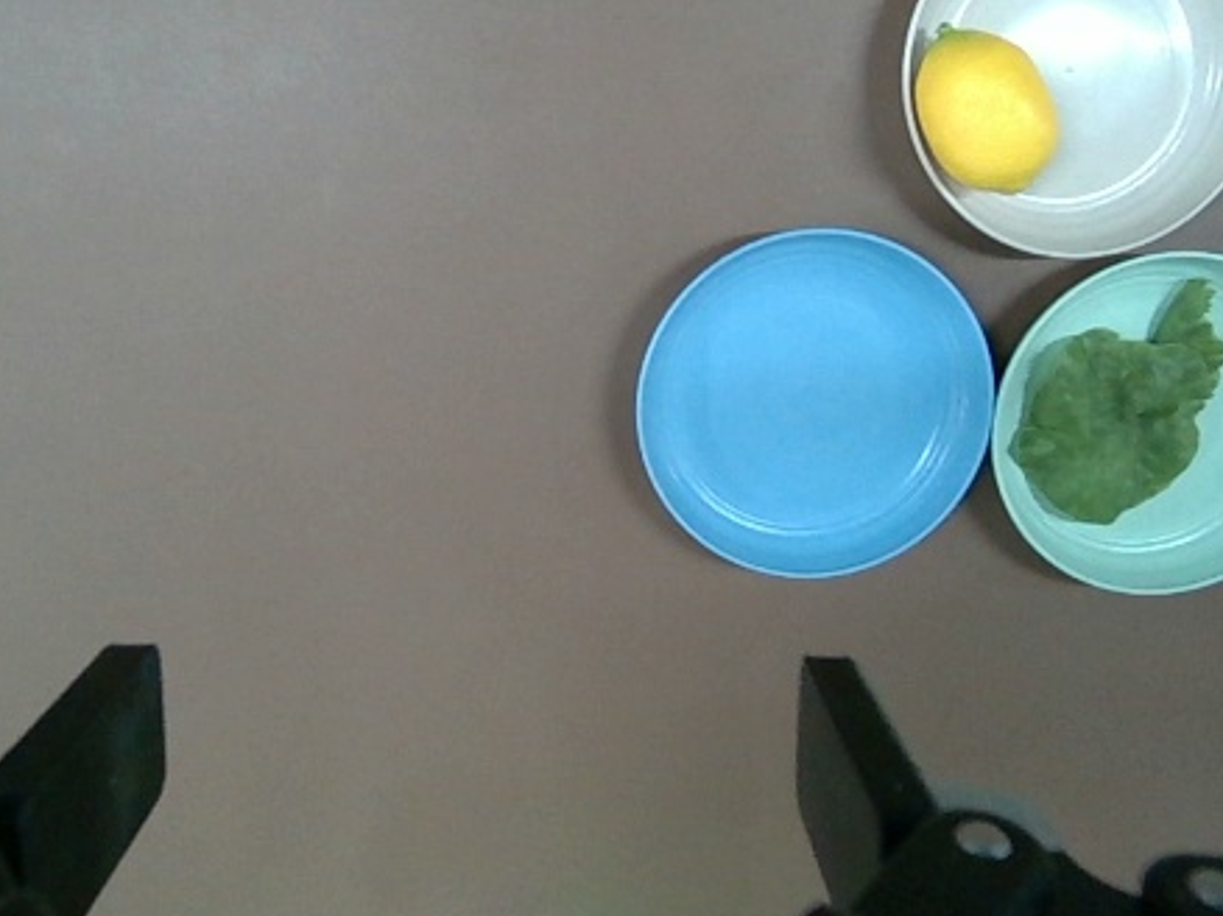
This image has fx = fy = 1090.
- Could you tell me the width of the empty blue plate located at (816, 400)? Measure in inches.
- Around 7.6 inches.
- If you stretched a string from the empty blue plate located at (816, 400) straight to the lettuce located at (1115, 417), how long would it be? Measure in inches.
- Around 6.5 inches.
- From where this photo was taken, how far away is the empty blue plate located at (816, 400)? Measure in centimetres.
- Around 60.8 centimetres.
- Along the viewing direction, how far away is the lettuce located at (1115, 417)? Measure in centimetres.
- Around 59.9 centimetres.
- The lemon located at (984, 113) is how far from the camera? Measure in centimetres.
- Around 53.0 centimetres.
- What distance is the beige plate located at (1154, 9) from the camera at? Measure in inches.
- Around 22.7 inches.
